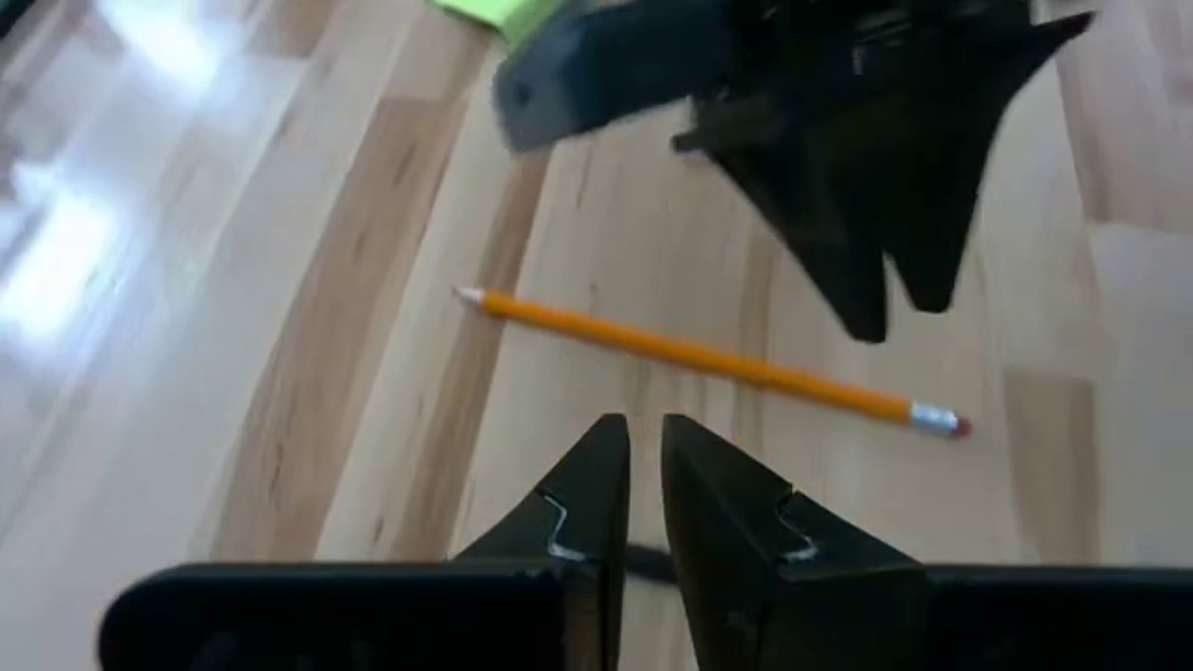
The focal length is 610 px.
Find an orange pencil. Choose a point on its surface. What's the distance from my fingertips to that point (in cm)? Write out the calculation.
Where the fingertips would meet: pixel (656, 445), depth ≈ 11.0 cm
Orange pencil: pixel (709, 366), depth ≈ 22.9 cm
Ahead = object depth - fingertip depth = 22.9 - 11.0 = 11.9 cm
Right of the fingertips ≈ 3.1 cm
Down from the fingertips ≈ -0.9 cm
Straight-line distance = sqrt(ahead^2 + right^2 + down^2) = sqrt(11.9^2 + 3.1^2 + (-0.9)^2) = 12.3 cm
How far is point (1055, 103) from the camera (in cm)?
27.9
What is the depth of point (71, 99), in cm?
29.9
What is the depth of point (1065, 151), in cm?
26.7
